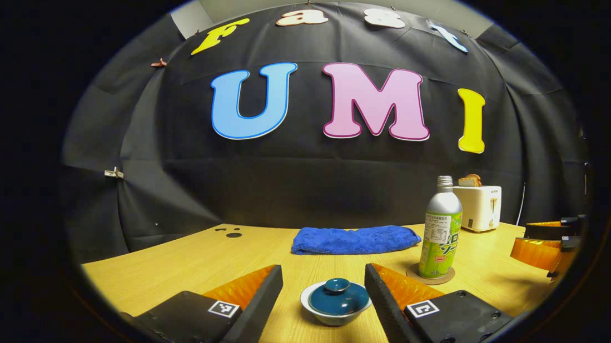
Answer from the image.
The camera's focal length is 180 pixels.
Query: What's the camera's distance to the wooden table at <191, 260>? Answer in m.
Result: 0.290
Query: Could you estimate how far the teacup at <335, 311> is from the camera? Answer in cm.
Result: 11.4
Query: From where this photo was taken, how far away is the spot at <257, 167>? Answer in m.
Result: 0.584
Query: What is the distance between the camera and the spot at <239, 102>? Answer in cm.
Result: 57.9
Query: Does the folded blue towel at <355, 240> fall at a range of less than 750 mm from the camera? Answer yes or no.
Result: Yes
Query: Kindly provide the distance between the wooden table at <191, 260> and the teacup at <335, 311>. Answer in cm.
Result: 34.3
